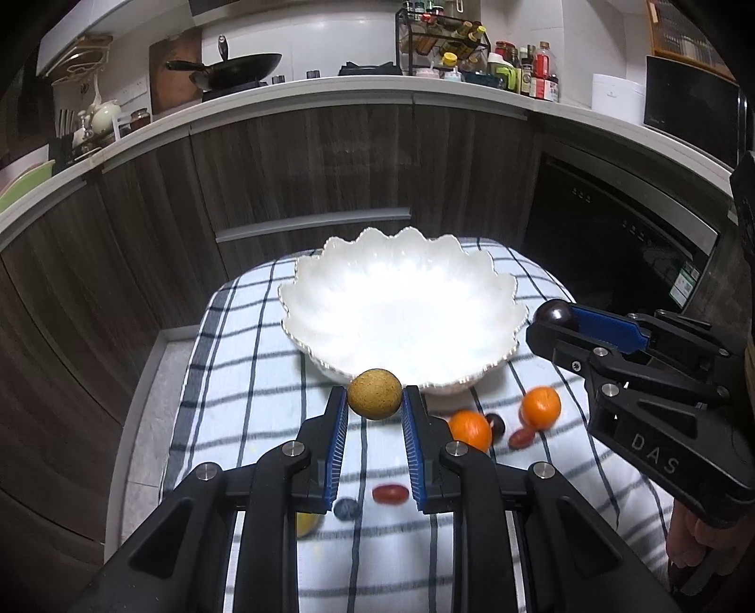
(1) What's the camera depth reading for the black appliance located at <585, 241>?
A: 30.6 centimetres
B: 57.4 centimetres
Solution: B: 57.4 centimetres
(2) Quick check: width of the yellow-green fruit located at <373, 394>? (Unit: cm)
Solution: 2.2 centimetres.
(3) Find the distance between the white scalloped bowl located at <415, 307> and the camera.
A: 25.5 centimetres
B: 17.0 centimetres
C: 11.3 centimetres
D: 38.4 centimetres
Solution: D: 38.4 centimetres
